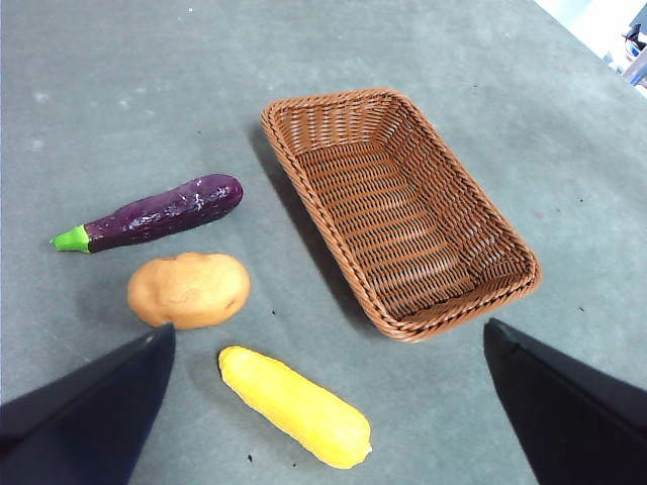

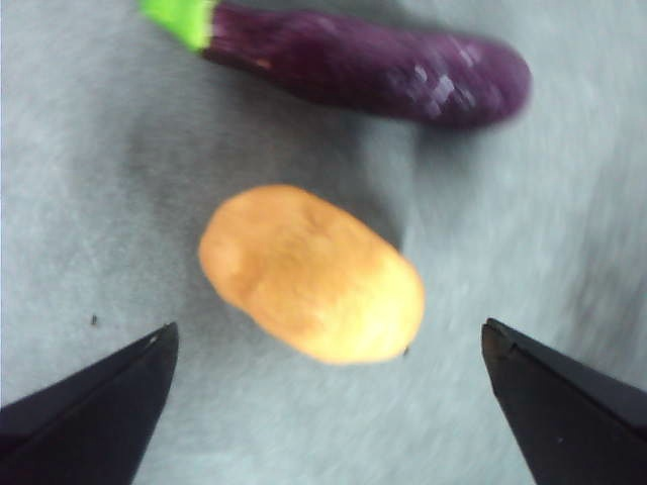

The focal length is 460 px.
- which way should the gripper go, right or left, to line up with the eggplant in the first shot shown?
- Left
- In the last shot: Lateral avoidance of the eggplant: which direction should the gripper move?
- Left
